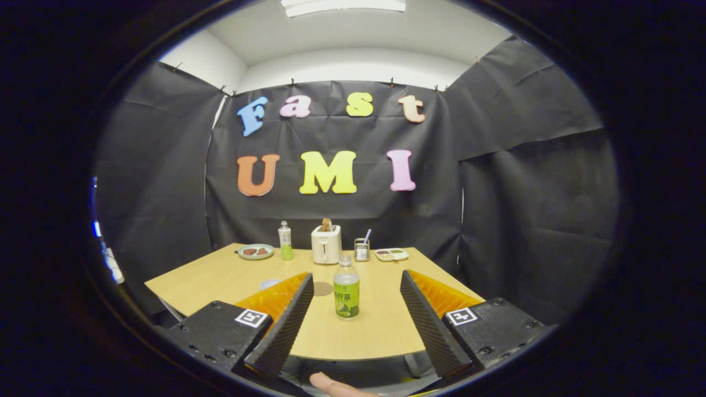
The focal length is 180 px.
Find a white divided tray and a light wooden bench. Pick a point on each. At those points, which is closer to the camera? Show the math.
White divided tray: at (391, 254), depth ~ 83.3 cm
Light wooden bench: at (380, 331), depth ~ 29.6 cm
Comparison: 29.6 < 83.3
Answer: light wooden bench
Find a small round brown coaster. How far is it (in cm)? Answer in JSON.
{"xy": [323, 288], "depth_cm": 51.7}
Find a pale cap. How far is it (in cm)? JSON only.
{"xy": [346, 260], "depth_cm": 36.5}
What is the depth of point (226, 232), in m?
0.979
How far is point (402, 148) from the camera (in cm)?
107.5
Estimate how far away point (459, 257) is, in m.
1.028
